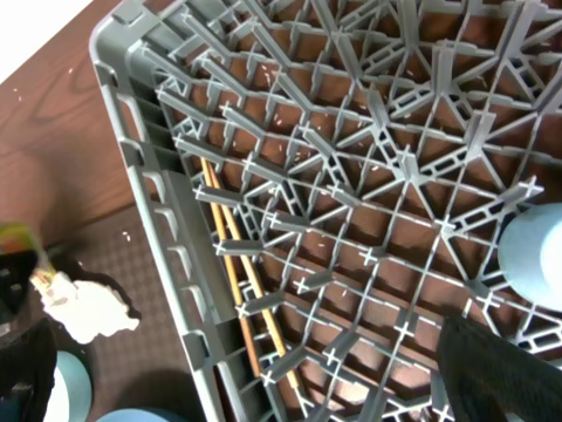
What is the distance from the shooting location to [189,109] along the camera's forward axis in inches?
15.28

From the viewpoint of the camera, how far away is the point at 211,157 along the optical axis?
0.391 metres

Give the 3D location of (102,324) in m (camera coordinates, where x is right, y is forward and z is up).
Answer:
(-0.222, 0.454, -0.140)

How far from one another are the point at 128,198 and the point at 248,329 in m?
0.231

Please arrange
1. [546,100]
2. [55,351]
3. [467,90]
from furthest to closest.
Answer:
[467,90] → [546,100] → [55,351]

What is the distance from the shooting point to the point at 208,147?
38.4cm

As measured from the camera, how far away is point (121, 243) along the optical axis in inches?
18.11

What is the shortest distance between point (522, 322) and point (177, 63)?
15.89 inches

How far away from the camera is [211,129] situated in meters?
0.419

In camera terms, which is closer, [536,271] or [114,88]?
[536,271]

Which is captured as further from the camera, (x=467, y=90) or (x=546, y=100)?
(x=467, y=90)

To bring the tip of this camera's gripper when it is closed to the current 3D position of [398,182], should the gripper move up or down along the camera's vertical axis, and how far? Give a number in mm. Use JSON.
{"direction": "up", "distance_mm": 59}

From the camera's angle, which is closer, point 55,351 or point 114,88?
point 55,351

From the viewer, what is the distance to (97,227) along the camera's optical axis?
476 millimetres

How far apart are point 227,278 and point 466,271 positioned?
21.5 cm

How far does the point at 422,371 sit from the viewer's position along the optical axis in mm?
326

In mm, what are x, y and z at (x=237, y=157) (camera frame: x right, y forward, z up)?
(-48, 408, 58)

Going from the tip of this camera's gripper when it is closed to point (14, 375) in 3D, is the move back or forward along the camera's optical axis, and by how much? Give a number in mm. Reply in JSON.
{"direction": "back", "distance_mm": 26}

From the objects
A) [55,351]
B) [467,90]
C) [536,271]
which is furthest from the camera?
[467,90]

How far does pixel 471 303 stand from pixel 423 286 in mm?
37

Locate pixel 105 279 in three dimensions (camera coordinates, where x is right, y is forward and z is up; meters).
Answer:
(-0.222, 0.464, -0.087)

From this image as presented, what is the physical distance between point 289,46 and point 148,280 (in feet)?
1.002

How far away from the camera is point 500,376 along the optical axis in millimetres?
72

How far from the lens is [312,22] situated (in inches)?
14.96

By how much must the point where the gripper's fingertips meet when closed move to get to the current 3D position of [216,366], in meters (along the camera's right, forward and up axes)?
(-0.049, 0.231, -0.100)

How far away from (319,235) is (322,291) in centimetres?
5.2

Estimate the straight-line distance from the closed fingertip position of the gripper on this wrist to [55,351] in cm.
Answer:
4.5
